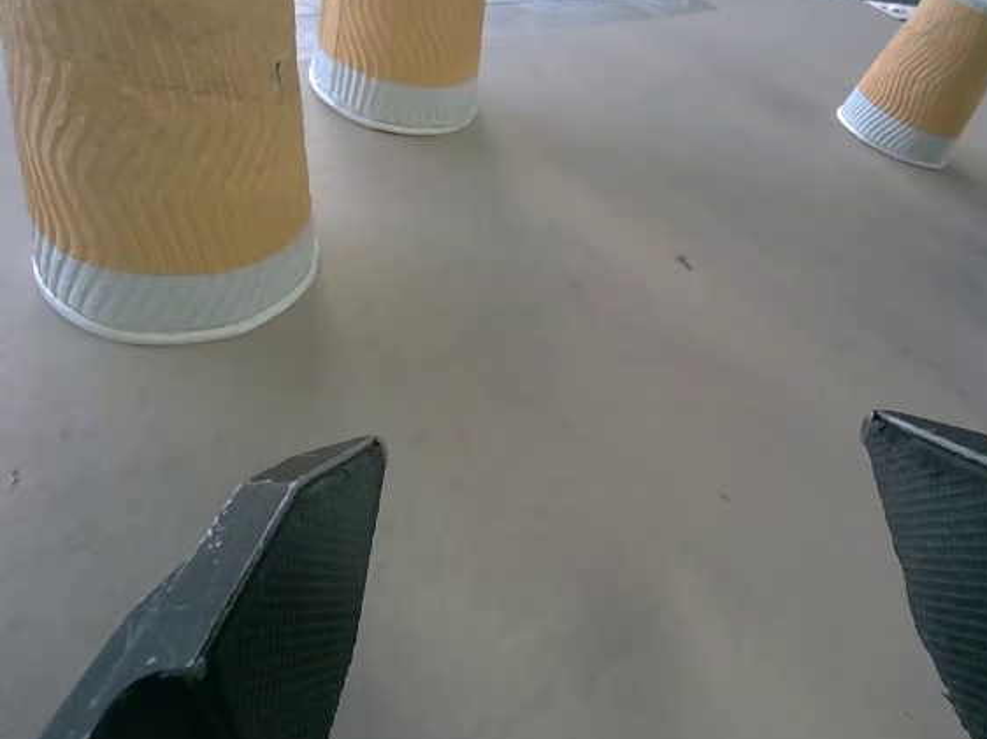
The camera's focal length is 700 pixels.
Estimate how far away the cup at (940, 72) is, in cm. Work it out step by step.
Actual span ≈ 6.1 cm
Opposite edges: (890, 44), (983, 97)
Apparent span = √((983 - 890)² + (97 - 44)²) = 107 px
Depth = focal length · actual span / apparent span = 700 · 6.1 / 107 = 39.9 cm
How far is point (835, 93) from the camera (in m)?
0.448
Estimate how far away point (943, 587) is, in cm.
8.2
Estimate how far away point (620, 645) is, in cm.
13.9
